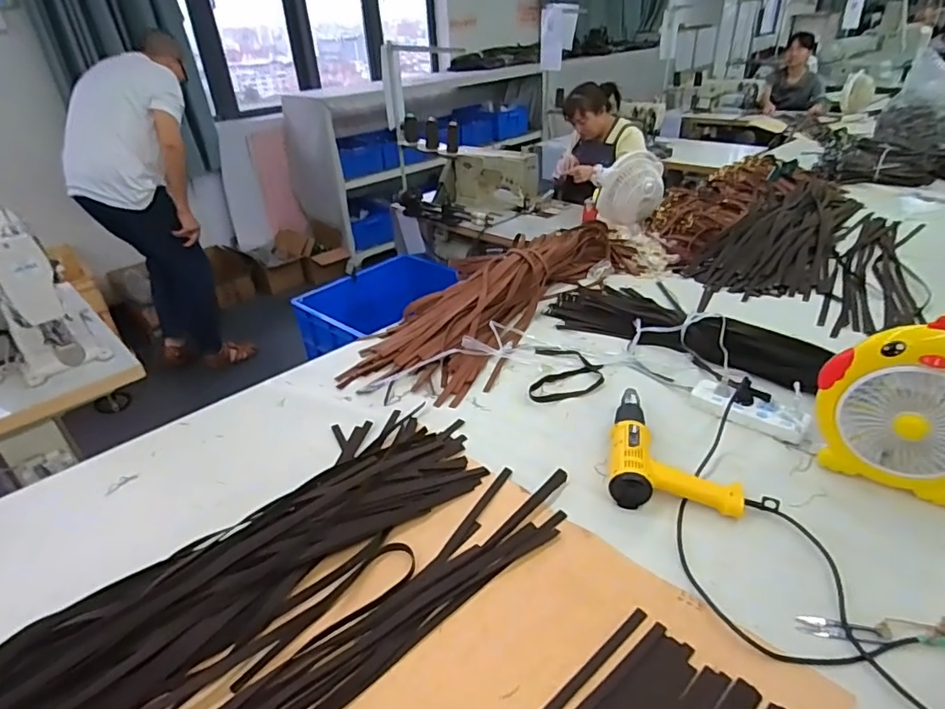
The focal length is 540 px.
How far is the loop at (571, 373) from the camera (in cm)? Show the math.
Opposite edges: (533, 383), (603, 383)
Actual size ≈ 15.7 cm
Apparent size = 603 - 533 = 70 px
Distance = focal length * actual size / apparent size = 540 * 15.7 / 70 = 121.1 cm
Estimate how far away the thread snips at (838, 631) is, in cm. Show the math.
Opposite edges: (796, 625), (891, 635)
Actual size ≈ 11.9 cm
Apparent size = sqrt((891 - 796)^2 + (635 - 625)^2) = 96 px
Distance = focal length * actual size / apparent size = 540 * 11.9 / 96 = 66.9 cm
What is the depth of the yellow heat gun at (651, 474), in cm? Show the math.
Opposite edges: (617, 407), (739, 517)
Actual size ≈ 29.1 cm
Apparent size = sqrt((739 - 617)^2 + (517 - 407)^2) = 164 px
Distance = focal length * actual size / apparent size = 540 * 29.1 / 164 = 95.8 cm
